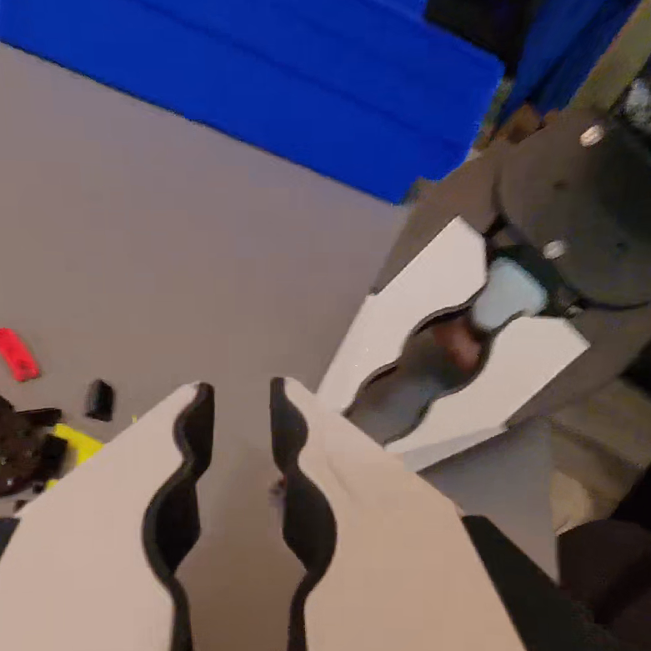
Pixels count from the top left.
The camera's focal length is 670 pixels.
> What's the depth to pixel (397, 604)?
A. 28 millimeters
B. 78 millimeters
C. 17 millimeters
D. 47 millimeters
B. 78 millimeters
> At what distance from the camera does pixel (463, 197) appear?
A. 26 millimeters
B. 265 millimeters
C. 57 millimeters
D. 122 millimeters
B. 265 millimeters
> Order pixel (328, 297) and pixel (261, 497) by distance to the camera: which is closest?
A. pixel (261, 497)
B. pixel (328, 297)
A. pixel (261, 497)
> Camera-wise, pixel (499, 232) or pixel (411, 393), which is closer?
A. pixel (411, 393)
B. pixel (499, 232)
B. pixel (499, 232)
